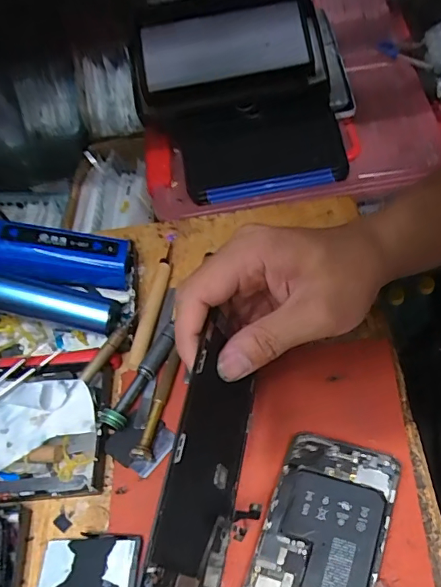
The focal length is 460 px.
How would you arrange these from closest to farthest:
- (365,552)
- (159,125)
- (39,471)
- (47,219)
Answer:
(365,552) → (39,471) → (159,125) → (47,219)

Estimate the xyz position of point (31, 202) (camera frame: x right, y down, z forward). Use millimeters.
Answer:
(-217, -95, 651)

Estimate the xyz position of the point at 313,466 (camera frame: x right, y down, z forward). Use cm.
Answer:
(6.2, 11.6, 28.3)

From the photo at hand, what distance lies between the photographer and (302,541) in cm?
25.1

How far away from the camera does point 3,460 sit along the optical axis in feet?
1.055

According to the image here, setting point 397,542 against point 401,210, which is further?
point 401,210

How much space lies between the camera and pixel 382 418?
30.1cm

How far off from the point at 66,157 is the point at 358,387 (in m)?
0.556

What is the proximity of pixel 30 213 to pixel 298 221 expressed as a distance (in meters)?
0.361

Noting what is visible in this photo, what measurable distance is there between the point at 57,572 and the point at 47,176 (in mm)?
554

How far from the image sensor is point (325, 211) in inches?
16.92

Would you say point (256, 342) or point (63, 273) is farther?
point (63, 273)

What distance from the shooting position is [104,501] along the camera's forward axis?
306 millimetres

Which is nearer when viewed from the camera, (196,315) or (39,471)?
(196,315)

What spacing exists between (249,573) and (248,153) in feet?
1.444

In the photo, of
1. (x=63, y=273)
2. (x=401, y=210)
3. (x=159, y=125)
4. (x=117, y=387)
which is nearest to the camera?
(x=401, y=210)

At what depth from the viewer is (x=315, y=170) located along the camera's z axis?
481 mm

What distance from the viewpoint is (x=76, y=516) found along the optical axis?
0.998ft

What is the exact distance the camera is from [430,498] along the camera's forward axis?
258mm

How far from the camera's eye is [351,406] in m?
0.311

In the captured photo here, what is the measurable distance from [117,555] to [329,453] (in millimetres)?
149

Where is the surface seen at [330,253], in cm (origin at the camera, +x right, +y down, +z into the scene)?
(6.2, -1.9, 25.3)

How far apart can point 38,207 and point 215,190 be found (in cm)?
25.7
